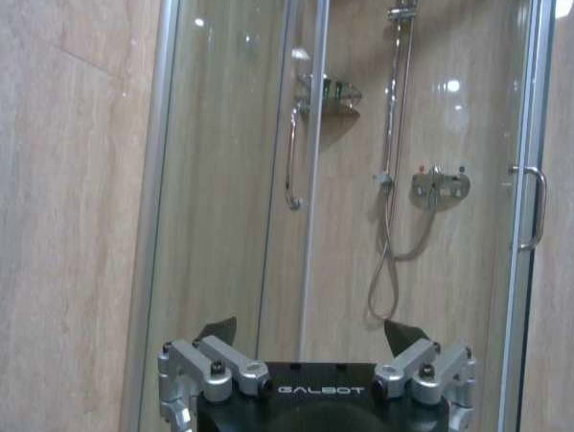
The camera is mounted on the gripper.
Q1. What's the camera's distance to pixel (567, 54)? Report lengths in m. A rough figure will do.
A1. about 1.06 m

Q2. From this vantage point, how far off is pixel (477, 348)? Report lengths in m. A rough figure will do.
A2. about 1.07 m

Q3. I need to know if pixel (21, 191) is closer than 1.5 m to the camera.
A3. yes

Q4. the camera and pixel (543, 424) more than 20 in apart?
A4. yes

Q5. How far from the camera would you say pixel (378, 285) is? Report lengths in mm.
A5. about 1325 mm

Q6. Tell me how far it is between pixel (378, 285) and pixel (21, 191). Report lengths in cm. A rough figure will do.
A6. about 118 cm

